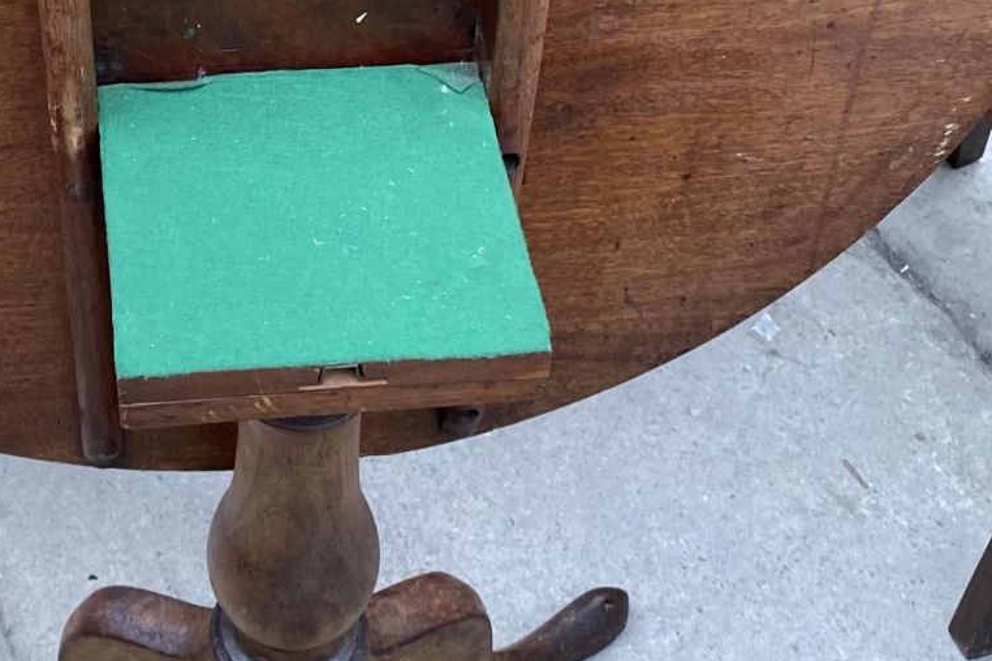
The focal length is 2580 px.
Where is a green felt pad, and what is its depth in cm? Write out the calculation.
Pixel: (311, 223)
Opposite edges: (106, 208), (521, 233)
Apparent size = √((521 − 106)² + (233 − 208)²) = 416 px
True size ≈ 20.9 cm
Distance from the camera = focal length × true size ÷ apparent size = 2580 × 20.9 ÷ 416 = 129.6 cm
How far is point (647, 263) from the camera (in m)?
1.492
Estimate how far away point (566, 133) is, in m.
1.419
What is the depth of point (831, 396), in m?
2.378
